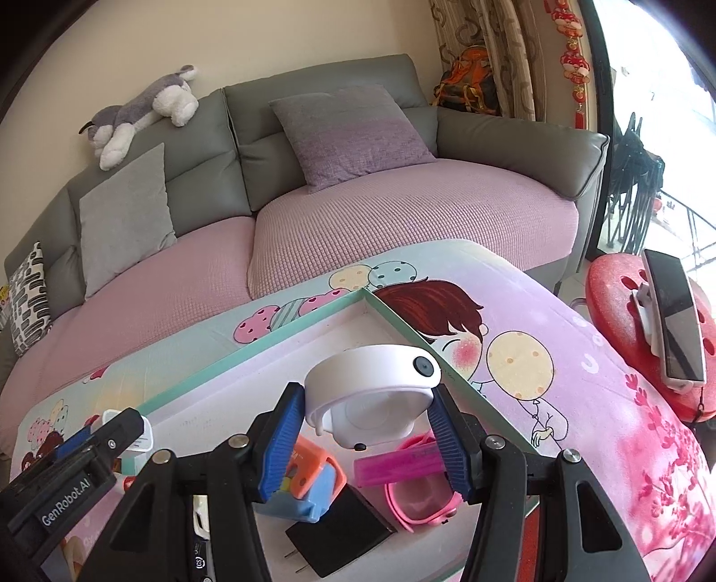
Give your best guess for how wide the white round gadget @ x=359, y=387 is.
About 5.1 cm, judging by the image.

